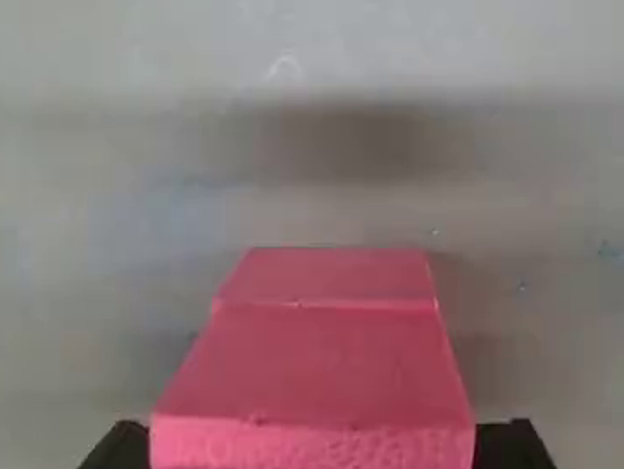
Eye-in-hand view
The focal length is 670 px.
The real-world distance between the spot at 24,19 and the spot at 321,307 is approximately 142 millimetres.
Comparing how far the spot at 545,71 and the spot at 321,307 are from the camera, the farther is the spot at 545,71.
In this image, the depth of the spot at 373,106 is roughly 223 millimetres.
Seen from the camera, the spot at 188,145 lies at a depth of 231 millimetres.
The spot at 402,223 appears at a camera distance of 231 millimetres.
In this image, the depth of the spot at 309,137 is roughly 227 millimetres.
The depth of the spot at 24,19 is 226 millimetres.
